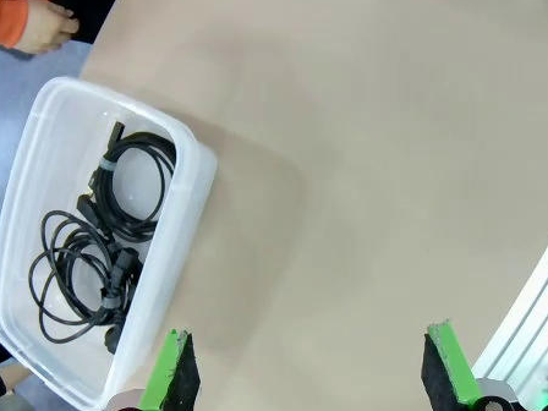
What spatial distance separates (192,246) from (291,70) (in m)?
0.226

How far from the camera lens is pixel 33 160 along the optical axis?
453mm

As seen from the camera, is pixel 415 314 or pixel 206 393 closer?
pixel 415 314

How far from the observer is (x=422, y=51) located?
42.2cm

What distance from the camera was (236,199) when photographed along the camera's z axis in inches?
19.18

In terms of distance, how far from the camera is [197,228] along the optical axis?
0.503 metres

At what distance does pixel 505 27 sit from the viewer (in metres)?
0.395

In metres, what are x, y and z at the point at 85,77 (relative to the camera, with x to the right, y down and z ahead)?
(-0.255, -0.172, 0.544)

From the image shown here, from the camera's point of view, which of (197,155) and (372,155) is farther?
(372,155)

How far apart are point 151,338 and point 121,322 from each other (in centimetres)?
4.2

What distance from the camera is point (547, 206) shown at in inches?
15.42

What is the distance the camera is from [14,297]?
1.614 ft

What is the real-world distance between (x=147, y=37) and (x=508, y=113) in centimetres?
42.6

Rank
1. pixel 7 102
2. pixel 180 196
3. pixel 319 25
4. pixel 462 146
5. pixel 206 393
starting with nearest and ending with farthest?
pixel 180 196, pixel 462 146, pixel 319 25, pixel 206 393, pixel 7 102

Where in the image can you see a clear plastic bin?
[196, 170]

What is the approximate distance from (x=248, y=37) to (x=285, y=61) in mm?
54

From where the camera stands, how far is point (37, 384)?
1.779 m

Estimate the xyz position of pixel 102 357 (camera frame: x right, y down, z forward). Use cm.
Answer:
(-22.3, 19.0, 51.6)
